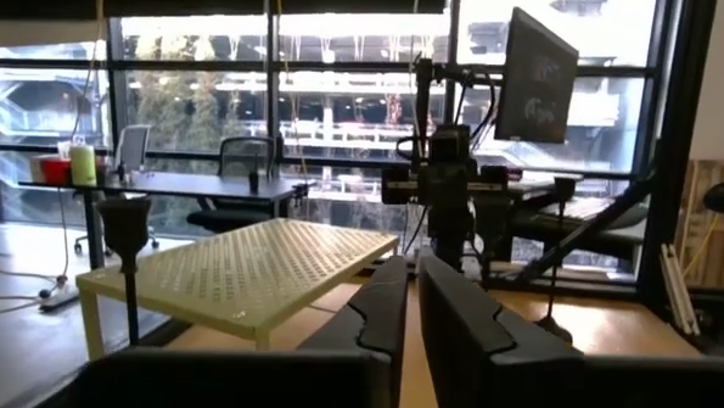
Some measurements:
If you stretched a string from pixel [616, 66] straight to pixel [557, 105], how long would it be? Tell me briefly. I get 1.98 m.
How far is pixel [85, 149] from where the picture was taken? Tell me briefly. Roughly 2.21 m from the viewpoint.
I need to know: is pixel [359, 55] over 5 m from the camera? nope
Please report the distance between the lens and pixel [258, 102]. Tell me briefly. Around 3.47 m.
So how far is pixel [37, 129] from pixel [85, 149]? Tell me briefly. The distance is about 2.41 m.
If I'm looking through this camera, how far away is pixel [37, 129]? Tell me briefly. I'd say 3.91 m.
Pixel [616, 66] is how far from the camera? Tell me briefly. I'd estimate 2.84 m.
